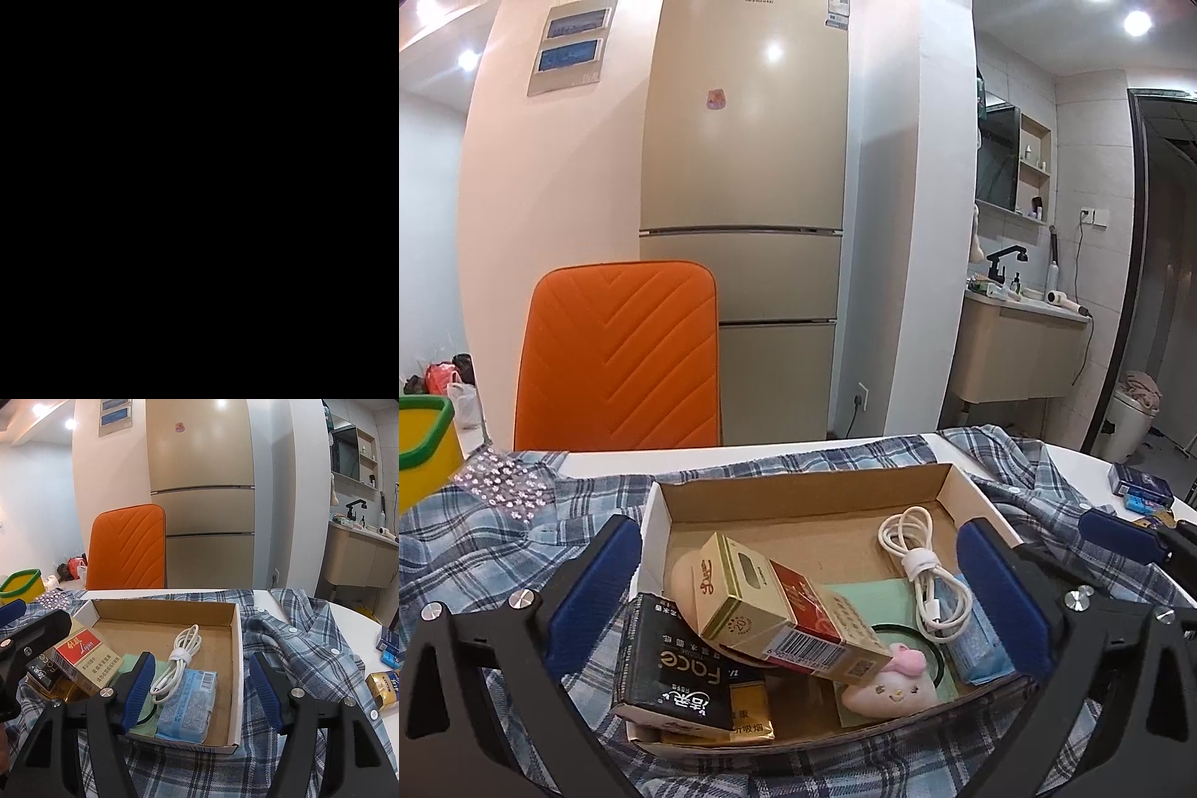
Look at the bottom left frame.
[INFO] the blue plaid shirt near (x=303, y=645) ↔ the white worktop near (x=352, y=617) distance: 18 centimeters
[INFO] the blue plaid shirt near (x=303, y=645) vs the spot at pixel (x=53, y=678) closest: the spot at pixel (x=53, y=678)
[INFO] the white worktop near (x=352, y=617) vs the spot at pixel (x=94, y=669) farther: the white worktop near (x=352, y=617)
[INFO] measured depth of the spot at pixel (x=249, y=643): 24 centimeters
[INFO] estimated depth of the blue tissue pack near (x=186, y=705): 15 centimeters
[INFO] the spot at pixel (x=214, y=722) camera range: 15 centimeters
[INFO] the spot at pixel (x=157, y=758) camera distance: 12 centimeters
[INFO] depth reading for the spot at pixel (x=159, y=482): 80 centimeters
